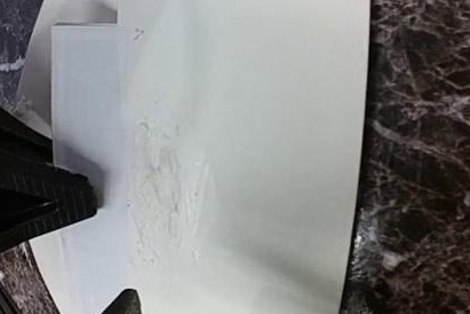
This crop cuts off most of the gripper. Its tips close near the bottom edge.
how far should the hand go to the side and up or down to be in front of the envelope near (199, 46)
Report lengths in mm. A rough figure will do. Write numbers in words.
Fourteen millimetres left; fifty-three millimetres up.

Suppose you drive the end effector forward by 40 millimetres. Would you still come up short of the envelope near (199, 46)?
Yes.

